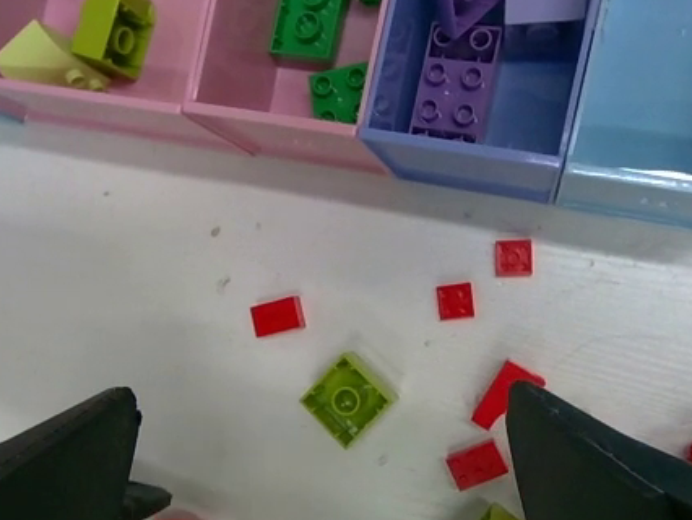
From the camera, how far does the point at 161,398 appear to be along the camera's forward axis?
33.6 centimetres

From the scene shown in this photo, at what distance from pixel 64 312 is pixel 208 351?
0.092 metres

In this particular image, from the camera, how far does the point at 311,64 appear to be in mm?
321

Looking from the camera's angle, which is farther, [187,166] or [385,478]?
[187,166]

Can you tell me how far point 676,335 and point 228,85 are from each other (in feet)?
0.734

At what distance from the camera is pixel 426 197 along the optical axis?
30.9 centimetres

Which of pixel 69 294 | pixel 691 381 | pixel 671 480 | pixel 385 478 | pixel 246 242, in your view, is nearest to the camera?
pixel 671 480

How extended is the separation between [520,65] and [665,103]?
0.210ft

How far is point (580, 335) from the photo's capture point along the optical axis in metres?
0.285

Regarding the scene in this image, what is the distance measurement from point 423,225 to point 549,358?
85 millimetres

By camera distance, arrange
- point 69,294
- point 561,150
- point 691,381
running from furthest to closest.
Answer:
point 69,294, point 691,381, point 561,150

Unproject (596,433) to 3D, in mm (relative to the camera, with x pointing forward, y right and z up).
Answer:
(106, 42, -29)

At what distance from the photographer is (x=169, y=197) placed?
0.346 meters

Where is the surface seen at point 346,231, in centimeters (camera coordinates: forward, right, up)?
(31.8, 0.0, 1.3)

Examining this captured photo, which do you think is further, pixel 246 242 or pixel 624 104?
pixel 246 242

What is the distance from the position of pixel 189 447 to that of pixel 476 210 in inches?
7.46

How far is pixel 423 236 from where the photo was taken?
30.8 centimetres

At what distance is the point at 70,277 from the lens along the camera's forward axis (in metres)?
0.358

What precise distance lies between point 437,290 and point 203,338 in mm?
124

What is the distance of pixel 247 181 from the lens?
1.098ft

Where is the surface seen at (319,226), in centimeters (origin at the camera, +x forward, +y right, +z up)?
(32.2, -1.3, 1.6)

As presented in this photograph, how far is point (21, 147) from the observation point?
37.4 centimetres

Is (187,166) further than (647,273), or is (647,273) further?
(187,166)
